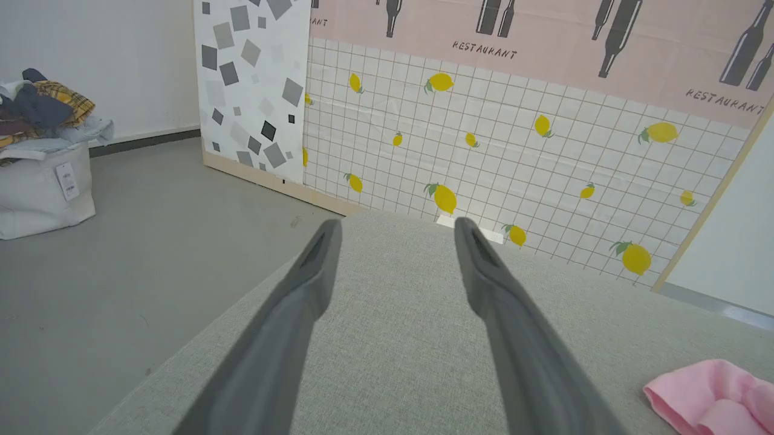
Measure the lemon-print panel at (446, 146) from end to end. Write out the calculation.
Real size ~ 123.9 cm
Edges: (305, 112), (702, 209)
Size in pixels = sqrt((702 - 305)**2 + (209 - 112)**2) = 409 px
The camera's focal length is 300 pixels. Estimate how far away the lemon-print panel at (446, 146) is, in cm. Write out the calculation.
Distance = focal length * real size / size in pixels = 300 * 123.9 / 409 = 90.9 cm
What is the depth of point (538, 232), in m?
0.93
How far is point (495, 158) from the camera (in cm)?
90.1
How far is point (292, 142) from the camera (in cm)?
115.8
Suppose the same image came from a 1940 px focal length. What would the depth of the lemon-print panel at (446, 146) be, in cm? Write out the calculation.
Distance = focal length * real size / size in pixels = 1940 * 123.9 / 409 = 587.7 cm
